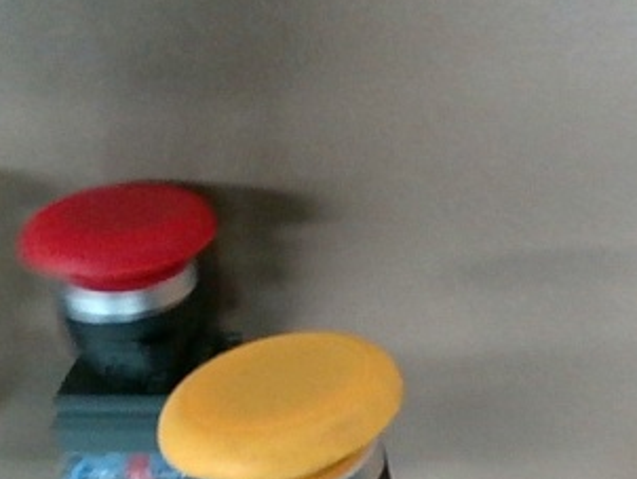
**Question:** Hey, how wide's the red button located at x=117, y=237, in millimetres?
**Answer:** 39 millimetres.

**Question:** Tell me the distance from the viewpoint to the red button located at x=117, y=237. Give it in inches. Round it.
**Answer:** 7 inches.

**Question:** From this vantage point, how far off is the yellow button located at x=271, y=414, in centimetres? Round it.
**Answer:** 13 centimetres.

